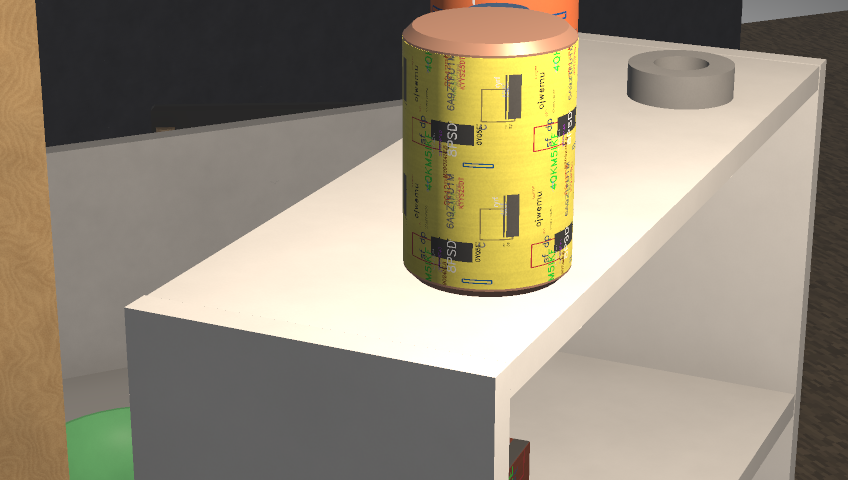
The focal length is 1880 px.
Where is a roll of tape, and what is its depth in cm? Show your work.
Location: (680, 79)
Edge pixels: (627, 80), (733, 80)
Span in the image = 733 - 627 = 106 px
Real span ~ 6.0 cm
Depth = focal length * real span / span in the image = 1880 * 6.0 / 106 = 106.4 cm
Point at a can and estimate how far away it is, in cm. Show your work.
Location: (488, 149)
Edge pixels: (403, 152), (574, 152)
Span in the image = 574 - 403 = 171 px
Real span ~ 7.2 cm
Depth = focal length * real span / span in the image = 1880 * 7.2 / 171 = 79.2 cm
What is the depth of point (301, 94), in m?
4.71
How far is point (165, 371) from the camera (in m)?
0.78
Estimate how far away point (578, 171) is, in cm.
95.5
